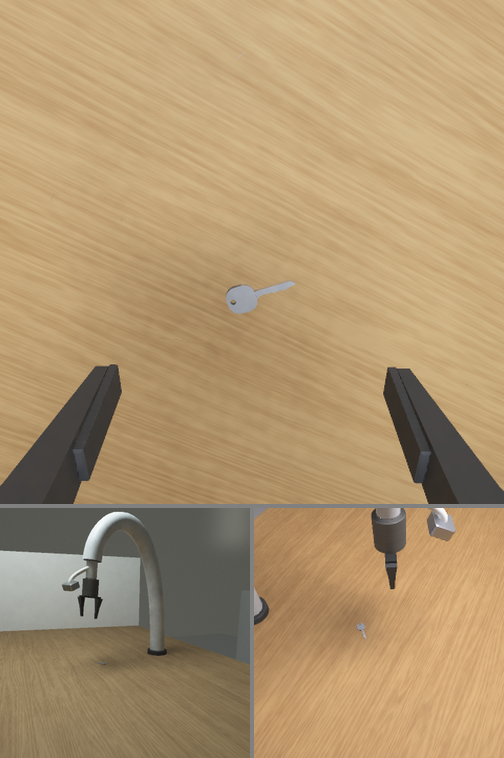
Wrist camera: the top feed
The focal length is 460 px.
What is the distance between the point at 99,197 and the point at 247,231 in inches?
3.88

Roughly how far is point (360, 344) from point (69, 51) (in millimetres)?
274

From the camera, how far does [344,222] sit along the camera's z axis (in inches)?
12.22

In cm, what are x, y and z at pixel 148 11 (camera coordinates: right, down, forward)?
(-5.8, -13.5, 26.2)

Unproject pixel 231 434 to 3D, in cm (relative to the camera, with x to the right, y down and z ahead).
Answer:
(-1.7, 14.9, 37.6)

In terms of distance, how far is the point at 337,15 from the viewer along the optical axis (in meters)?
0.26

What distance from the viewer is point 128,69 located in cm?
27.3

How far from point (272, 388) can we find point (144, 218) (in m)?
0.16

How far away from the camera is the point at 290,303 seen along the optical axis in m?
0.33

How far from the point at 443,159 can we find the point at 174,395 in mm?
258

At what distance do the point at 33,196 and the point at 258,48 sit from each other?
0.553 feet

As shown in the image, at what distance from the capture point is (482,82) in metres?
0.28

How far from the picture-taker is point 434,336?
34.5cm

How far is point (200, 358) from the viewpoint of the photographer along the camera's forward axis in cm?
34.8

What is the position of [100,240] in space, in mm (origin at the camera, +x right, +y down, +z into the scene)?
(-102, -7, 312)

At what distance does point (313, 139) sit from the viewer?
290 mm

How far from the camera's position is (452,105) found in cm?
28.4
